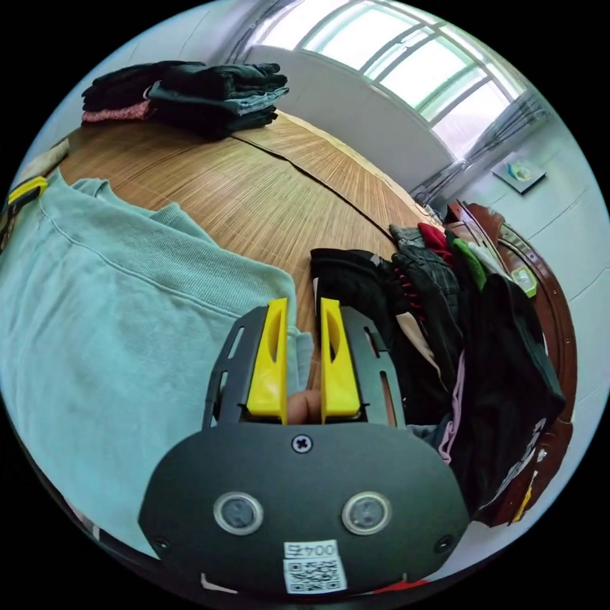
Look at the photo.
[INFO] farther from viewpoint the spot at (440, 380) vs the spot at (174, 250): spot at (440, 380)
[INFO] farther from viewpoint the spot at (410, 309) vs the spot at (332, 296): spot at (410, 309)
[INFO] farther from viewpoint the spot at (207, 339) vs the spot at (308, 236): spot at (308, 236)
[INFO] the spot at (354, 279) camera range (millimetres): 202
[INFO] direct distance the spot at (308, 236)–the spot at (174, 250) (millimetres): 175
